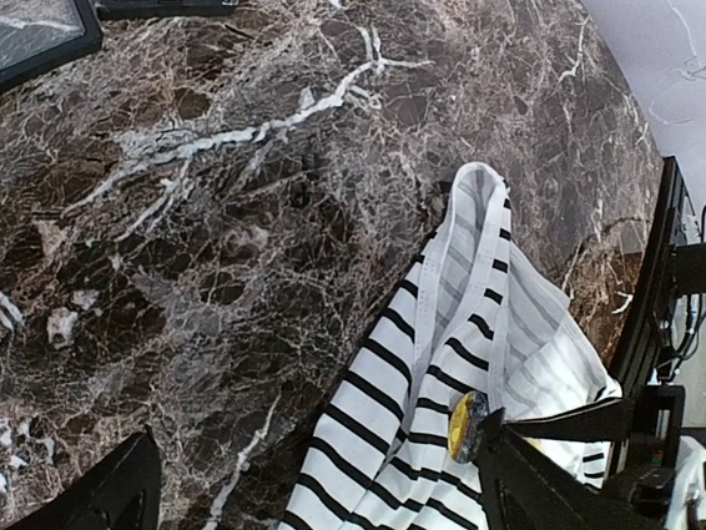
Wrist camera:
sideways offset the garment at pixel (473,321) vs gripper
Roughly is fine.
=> Approximately 86 millimeters right.
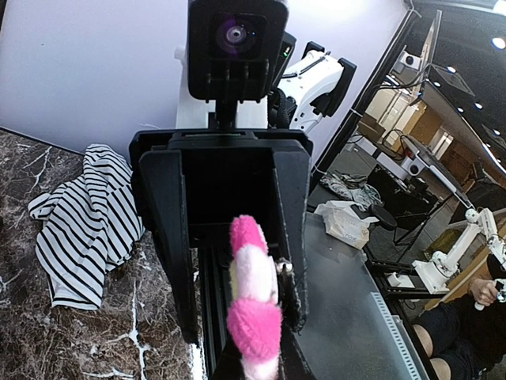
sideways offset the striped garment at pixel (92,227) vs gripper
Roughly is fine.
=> Approximately 272 millimeters left.
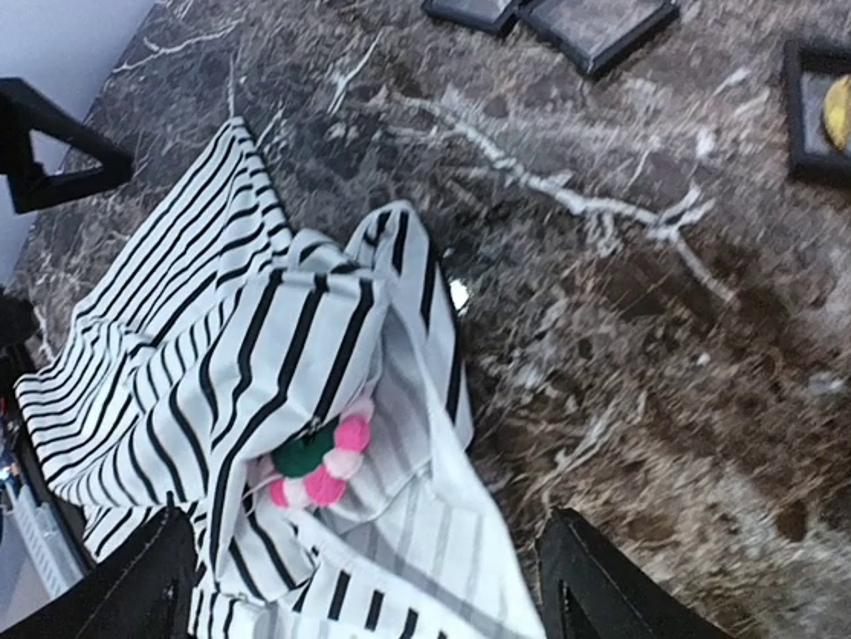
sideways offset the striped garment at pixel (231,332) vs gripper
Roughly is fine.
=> Approximately 56 millimeters left.
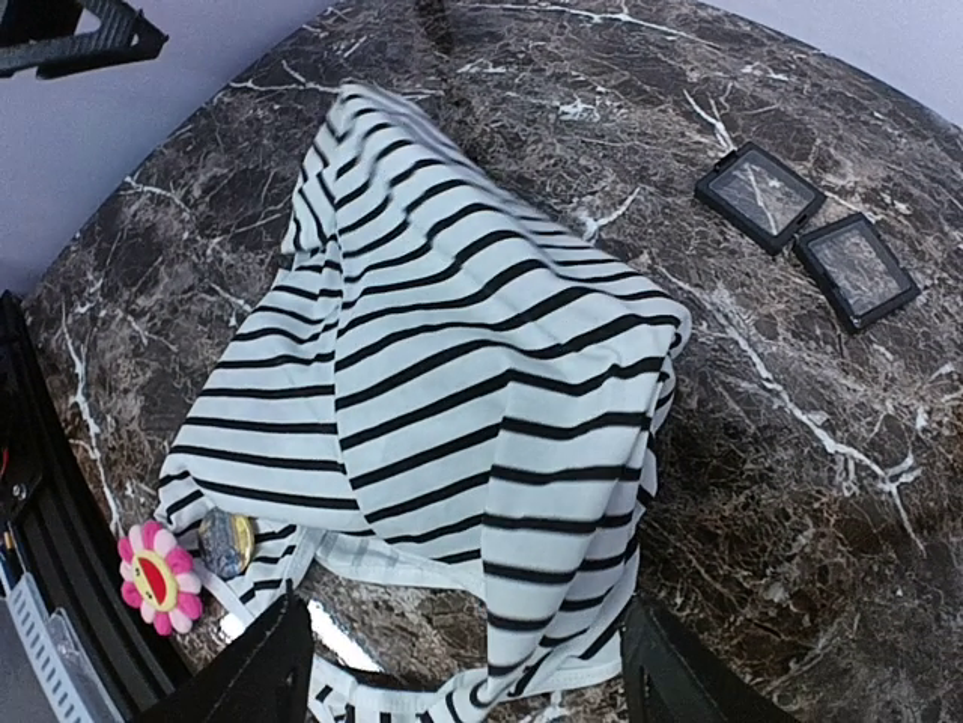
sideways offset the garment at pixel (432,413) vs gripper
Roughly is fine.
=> Approximately 16 millimeters left.
